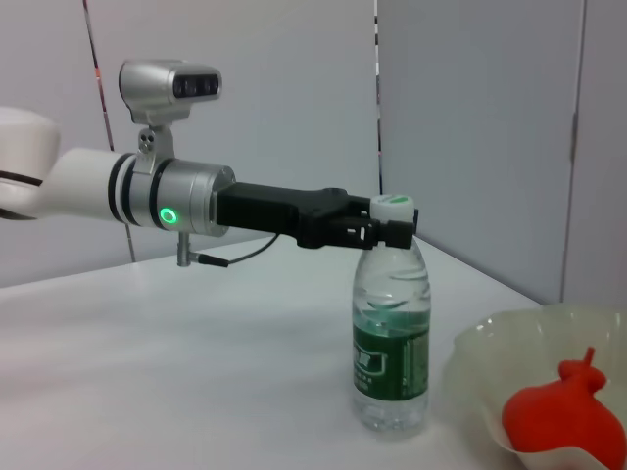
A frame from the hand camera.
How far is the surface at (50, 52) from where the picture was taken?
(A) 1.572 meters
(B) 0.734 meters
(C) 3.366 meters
(B)

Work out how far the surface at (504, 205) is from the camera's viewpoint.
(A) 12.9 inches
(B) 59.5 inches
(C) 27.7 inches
(C)

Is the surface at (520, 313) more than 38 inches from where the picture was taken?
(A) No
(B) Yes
(A)

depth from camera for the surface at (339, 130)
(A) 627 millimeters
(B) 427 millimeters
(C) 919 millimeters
(C)

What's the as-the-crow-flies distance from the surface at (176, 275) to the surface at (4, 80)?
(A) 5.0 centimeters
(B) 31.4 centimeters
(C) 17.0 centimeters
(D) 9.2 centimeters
(B)

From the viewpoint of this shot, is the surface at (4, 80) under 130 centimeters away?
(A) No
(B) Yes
(B)

